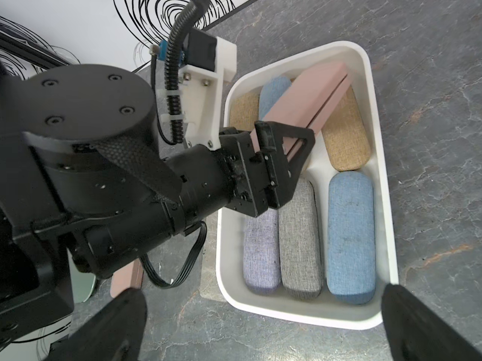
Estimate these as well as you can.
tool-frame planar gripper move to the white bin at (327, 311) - 7.7cm right and 21.3cm down
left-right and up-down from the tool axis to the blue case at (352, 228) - 11.4cm right and 14.1cm down
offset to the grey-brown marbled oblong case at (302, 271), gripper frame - 5.1cm right, 20.2cm down and 18.4cm forward
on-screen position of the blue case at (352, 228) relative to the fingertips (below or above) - above
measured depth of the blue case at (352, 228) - 33.2cm
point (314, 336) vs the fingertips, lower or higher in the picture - lower
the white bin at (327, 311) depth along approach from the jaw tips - 13.7cm
